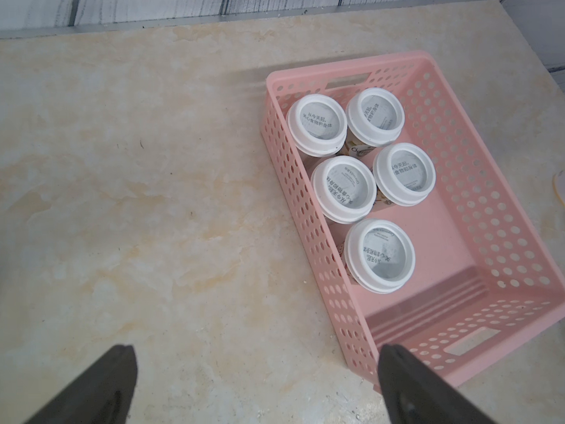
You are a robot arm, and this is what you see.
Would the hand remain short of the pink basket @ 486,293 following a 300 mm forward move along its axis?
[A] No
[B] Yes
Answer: [A] No
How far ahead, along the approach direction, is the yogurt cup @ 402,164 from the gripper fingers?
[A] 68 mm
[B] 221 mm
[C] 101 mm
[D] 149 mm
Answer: [B] 221 mm
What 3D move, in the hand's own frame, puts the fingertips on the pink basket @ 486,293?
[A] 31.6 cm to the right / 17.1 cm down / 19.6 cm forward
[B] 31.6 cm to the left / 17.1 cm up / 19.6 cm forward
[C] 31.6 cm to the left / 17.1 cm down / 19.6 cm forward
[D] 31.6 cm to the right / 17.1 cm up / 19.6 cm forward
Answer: [A] 31.6 cm to the right / 17.1 cm down / 19.6 cm forward
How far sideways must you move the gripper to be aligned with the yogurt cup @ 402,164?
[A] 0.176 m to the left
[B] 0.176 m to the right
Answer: [B] 0.176 m to the right
